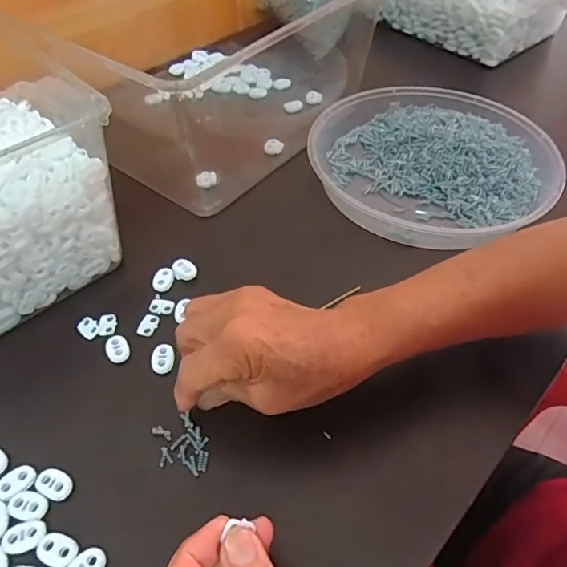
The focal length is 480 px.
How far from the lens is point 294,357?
0.861ft

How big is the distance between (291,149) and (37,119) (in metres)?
0.241

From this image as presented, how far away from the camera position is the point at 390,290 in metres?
0.299

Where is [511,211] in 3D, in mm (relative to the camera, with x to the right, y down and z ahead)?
(210, -66, 441)

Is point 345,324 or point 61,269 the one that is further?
point 61,269

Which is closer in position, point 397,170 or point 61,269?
point 61,269

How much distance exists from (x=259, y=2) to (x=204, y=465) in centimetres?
68.9

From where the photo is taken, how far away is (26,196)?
318 mm

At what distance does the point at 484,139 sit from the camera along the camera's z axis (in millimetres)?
473

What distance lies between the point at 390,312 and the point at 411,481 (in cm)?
10.7

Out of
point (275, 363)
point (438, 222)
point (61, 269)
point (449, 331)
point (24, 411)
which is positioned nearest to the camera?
point (275, 363)

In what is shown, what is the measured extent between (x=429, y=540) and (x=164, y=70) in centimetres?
61.2

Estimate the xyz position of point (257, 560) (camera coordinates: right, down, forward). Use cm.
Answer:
(-1.2, 12.7, 22.3)

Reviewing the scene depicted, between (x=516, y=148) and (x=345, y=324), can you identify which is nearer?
(x=345, y=324)

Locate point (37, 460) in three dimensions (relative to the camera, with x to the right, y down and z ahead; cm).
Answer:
(-15.3, 11.0, 30.5)

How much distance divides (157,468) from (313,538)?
4.07 inches

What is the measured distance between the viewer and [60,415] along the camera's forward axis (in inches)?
12.80

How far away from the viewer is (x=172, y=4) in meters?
0.654

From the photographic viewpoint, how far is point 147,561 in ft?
0.889

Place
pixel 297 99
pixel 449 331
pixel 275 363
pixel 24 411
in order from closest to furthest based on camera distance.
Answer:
pixel 275 363
pixel 449 331
pixel 24 411
pixel 297 99

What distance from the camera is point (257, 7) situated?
0.735 m

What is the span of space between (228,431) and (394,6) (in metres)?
0.653

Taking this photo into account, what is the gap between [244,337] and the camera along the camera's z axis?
256 millimetres
